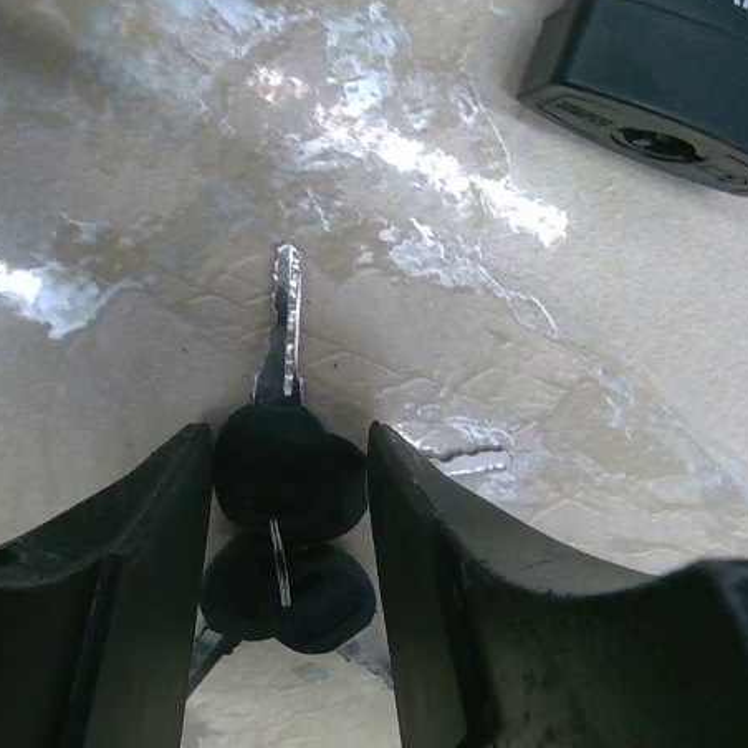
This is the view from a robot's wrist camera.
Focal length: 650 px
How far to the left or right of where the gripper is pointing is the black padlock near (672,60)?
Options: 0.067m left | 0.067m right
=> 0.067m right
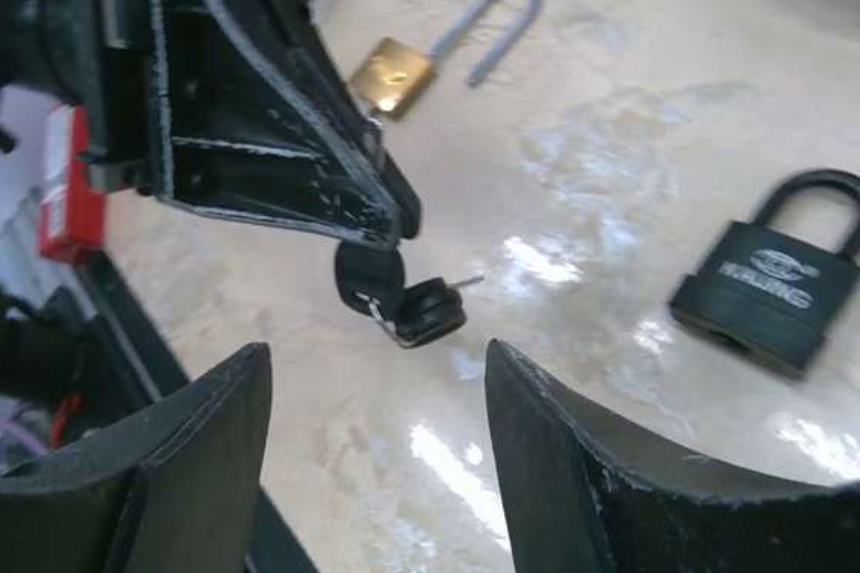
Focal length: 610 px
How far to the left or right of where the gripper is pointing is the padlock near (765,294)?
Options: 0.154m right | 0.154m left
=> 0.154m right
